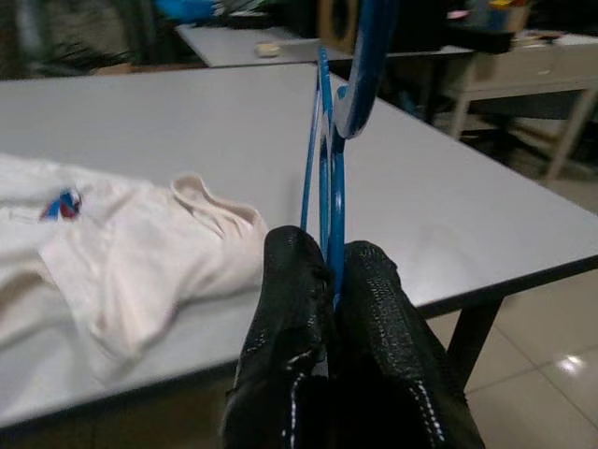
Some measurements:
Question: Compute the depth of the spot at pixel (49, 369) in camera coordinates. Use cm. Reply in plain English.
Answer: In camera coordinates, the spot at pixel (49, 369) has a depth of 18.9 cm.

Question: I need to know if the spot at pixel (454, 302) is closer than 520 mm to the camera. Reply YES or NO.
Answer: YES.

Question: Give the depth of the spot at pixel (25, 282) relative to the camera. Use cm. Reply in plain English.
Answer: Along the camera's viewing axis, the spot at pixel (25, 282) is 21.8 cm out.

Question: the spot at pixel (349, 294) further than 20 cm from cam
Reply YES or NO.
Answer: NO.

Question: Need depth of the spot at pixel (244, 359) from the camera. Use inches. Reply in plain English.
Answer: The spot at pixel (244, 359) has a depth from the camera of 2.6 in.

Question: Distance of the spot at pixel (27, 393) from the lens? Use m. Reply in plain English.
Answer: The spot at pixel (27, 393) appears at a camera distance of 0.180 m.

